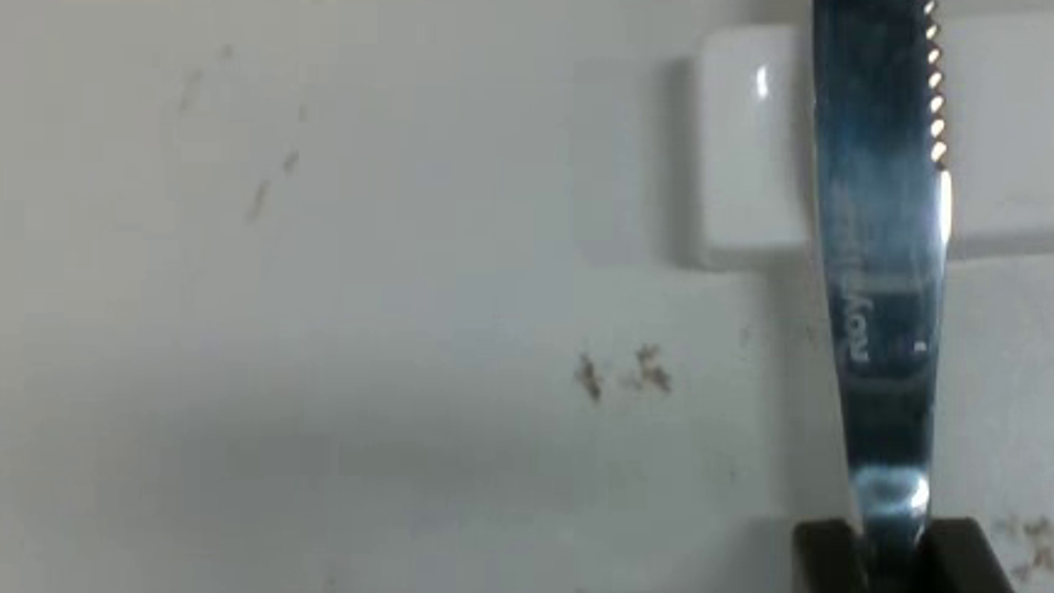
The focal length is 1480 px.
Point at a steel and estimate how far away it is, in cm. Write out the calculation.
Location: (878, 312)
Endpoints: (818, 213), (950, 211)
Apparent span = sqrt((950 - 818)^2 + (213 - 211)^2) = 132 px
Real span: about 1.8 cm
Distance from the camera = focal length * real span / apparent span = 1480 * 1.8 / 132 = 20.2 cm
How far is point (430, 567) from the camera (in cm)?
22.1
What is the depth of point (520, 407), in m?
0.220
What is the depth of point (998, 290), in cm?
21.4
